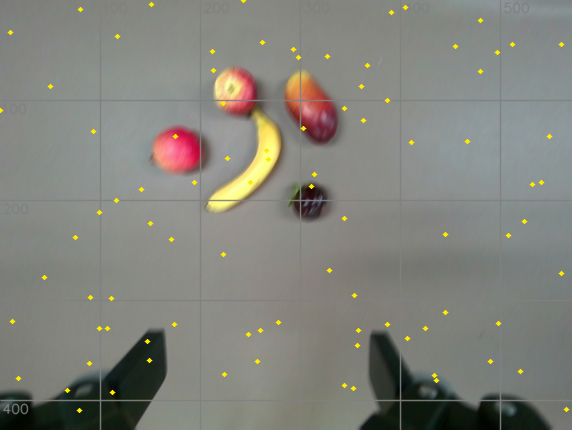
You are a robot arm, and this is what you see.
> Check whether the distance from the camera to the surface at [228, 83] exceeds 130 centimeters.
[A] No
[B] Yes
A
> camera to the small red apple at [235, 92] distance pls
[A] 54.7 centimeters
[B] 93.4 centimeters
A
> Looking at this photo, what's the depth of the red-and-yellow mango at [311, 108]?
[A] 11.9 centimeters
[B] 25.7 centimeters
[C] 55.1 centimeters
C
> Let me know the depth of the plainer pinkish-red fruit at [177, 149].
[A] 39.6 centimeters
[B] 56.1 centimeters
B
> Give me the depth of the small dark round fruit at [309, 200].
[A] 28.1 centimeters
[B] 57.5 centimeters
B
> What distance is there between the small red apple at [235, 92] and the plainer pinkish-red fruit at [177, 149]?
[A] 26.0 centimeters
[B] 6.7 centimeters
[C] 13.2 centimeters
C
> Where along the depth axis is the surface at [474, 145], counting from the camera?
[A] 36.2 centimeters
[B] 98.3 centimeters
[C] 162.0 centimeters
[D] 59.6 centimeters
D
